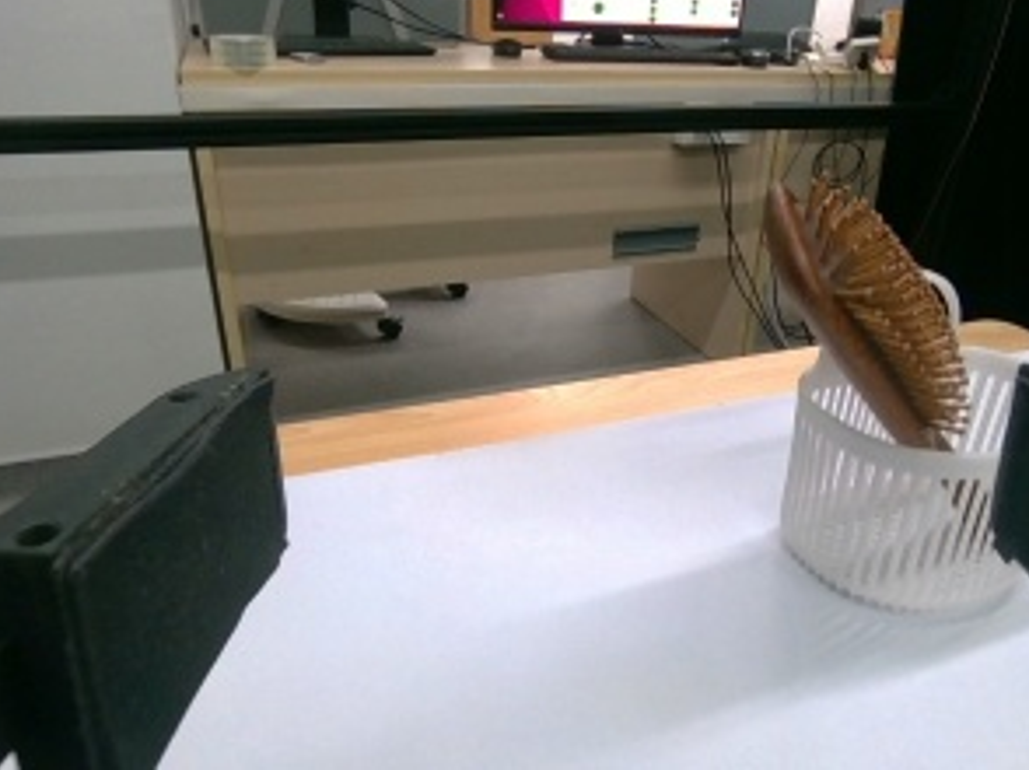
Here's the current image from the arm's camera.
Q1. what's the real distance the basket near <883, 516> to the wooden paddle hairbrush near <869, 306>
A1. Around 0.109 meters.

Q2. Is the basket near <883, 516> or is the wooden paddle hairbrush near <869, 306> the farther one from the camera?
A2. The basket.

